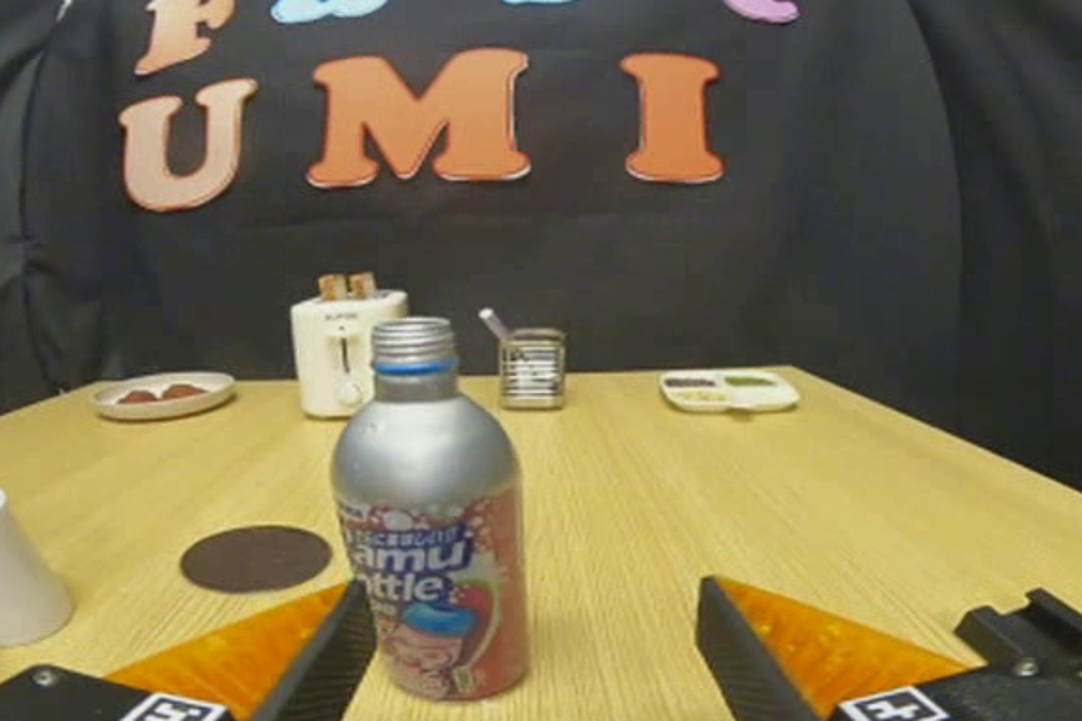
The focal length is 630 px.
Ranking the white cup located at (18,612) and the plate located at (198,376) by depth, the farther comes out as the plate.
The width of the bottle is 5.9 cm.
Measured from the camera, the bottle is 18.4 cm away.
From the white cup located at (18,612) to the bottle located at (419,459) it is 24.8 cm.
